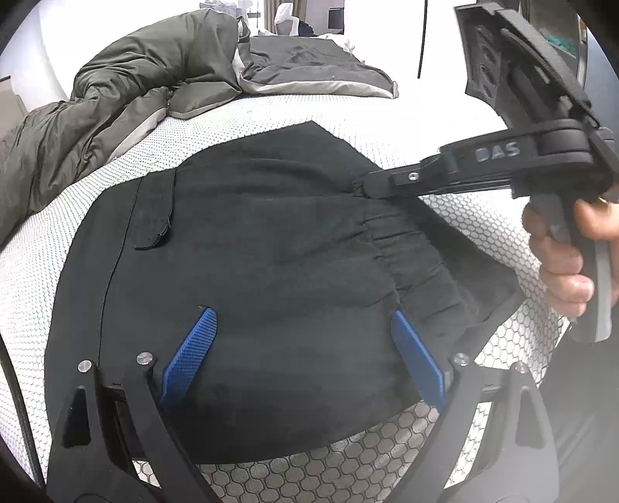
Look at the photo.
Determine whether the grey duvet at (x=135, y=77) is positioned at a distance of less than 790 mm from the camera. yes
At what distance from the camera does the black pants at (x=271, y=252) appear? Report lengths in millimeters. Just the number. 161
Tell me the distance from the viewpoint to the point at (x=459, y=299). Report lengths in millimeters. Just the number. 139
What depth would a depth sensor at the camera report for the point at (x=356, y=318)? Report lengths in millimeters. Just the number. 132
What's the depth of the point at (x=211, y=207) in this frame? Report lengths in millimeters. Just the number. 180
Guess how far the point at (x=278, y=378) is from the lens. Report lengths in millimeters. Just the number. 111
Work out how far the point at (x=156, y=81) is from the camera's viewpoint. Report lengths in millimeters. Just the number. 421
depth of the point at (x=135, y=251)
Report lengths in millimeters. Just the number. 155
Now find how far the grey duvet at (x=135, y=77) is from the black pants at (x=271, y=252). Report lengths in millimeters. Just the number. 625
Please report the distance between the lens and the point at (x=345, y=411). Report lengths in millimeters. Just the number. 101
